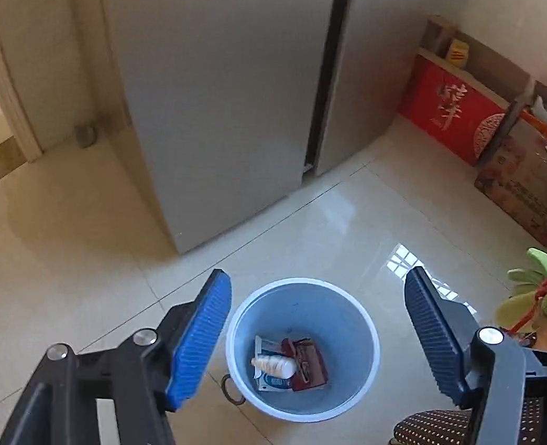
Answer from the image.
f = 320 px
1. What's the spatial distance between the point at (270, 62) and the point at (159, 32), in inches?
About 9.1in
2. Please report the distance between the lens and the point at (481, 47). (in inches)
About 37.1in
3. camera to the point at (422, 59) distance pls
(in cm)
About 98.8cm
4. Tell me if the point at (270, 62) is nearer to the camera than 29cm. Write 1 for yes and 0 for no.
0
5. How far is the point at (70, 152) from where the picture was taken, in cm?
About 101.6cm
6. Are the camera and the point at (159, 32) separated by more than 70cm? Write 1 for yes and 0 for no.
0
